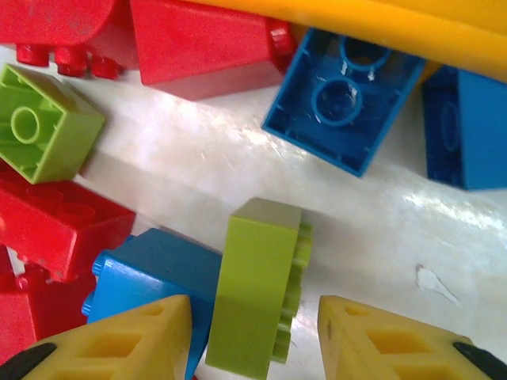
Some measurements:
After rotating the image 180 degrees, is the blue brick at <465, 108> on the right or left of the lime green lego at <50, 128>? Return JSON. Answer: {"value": "left"}
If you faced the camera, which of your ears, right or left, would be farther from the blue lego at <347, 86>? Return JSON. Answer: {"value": "right"}
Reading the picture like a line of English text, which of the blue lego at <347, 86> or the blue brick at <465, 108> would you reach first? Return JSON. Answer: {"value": "the blue lego"}
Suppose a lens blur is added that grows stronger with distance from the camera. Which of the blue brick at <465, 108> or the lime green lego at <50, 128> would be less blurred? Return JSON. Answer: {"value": "the blue brick"}
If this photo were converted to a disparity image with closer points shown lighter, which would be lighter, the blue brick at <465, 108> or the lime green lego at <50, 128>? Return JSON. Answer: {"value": "the blue brick"}
